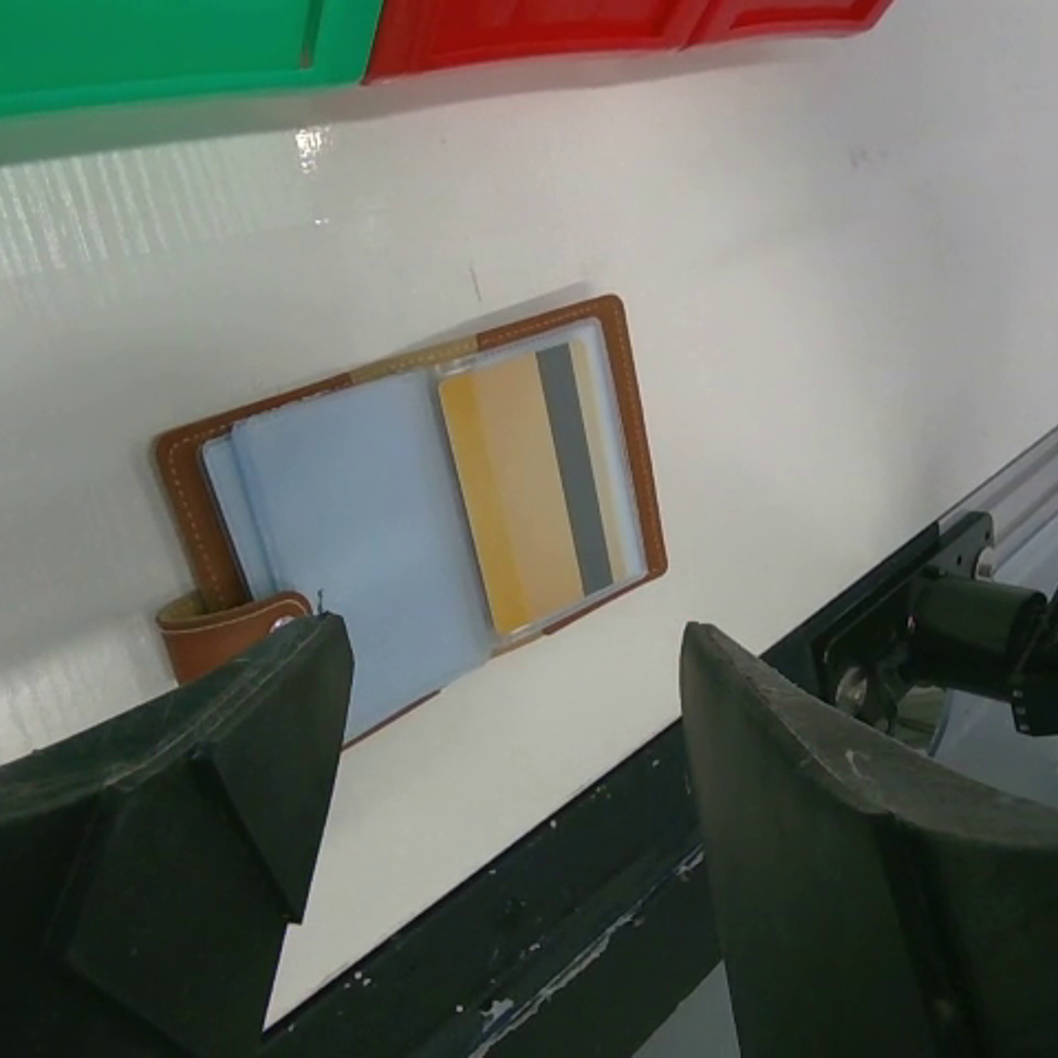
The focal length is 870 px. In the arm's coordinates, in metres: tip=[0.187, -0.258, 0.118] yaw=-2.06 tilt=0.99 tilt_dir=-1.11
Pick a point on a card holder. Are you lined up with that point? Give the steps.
Card holder: pixel (252, 468)
Where the gripper would land if lowered vertically: (266, 556)
Error right in the picture ~ -0.003 m
Error up in the picture ~ 0.023 m
Picture right, in the arm's axes = (cos(yaw), sin(yaw)) = (cos(-2.06), sin(-2.06)) = (-0.470, -0.883)
Picture up, in the arm's axes = (-sin(yaw), cos(yaw)) = (0.883, -0.470)
Move = error right * picture right + error up * picture up = -0.003 * (-0.470, -0.883) + 0.023 * (0.883, -0.470) = (0.022, -0.008) m
New position = tip + move = (0.187, -0.258) + (0.022, -0.008) = (0.209, -0.266) m
Distance to move = sqrt(0.022**2 + (-0.008)**2) = 0.023 m
Lined up (within 0.02 m)? 0.023 >= 0.02, so no
